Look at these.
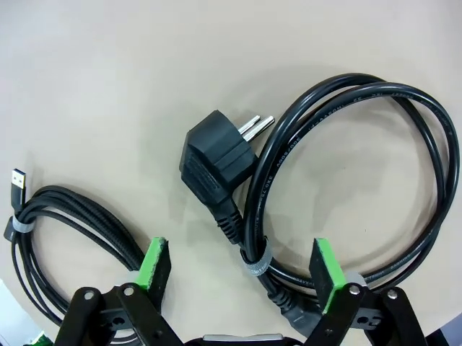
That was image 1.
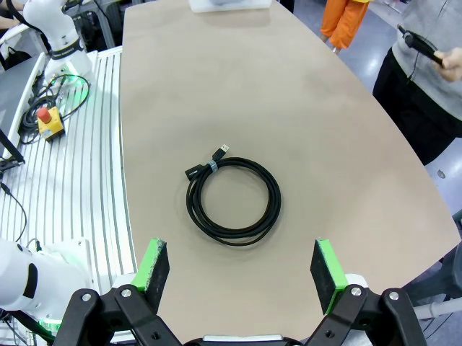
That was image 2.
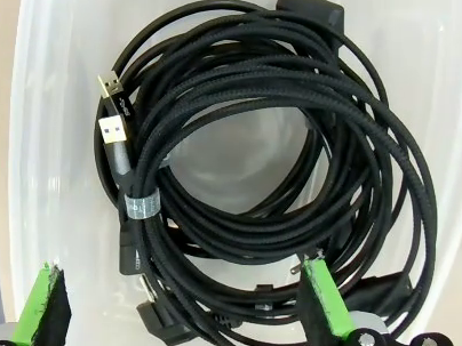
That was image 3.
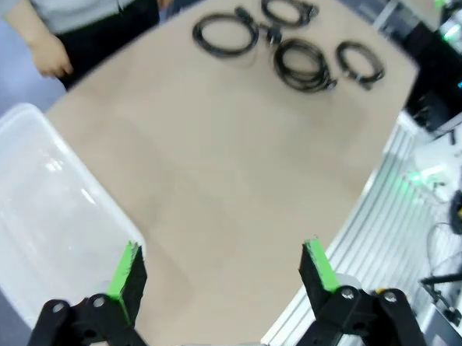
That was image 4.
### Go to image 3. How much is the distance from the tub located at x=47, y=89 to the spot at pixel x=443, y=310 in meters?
0.384

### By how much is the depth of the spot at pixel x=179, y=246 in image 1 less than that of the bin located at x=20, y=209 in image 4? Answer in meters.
0.231

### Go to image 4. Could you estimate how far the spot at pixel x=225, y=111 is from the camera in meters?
0.557

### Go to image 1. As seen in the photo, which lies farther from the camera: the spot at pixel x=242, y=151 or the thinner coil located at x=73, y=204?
thinner coil located at x=73, y=204

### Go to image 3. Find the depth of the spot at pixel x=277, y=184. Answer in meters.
0.284

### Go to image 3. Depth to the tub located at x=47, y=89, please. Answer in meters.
0.158

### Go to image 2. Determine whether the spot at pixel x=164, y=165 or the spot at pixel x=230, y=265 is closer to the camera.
spot at pixel x=230, y=265

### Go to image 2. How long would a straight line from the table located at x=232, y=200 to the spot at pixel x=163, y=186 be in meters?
0.120

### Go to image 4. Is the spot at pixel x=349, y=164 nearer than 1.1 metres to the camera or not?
Yes

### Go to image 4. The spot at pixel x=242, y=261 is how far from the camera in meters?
0.466

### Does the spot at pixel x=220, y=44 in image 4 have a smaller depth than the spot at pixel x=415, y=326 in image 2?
No

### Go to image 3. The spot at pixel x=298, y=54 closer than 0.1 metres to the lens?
No

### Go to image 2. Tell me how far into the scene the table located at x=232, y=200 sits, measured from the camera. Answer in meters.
0.426

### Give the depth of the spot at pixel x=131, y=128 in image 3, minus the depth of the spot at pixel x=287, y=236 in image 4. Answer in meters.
-0.292

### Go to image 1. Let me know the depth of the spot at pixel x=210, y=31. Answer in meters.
0.129

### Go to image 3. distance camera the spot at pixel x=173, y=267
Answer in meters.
0.205

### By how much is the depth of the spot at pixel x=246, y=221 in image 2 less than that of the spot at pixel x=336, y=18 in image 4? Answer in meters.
0.345

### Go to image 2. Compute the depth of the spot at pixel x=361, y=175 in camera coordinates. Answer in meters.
0.455

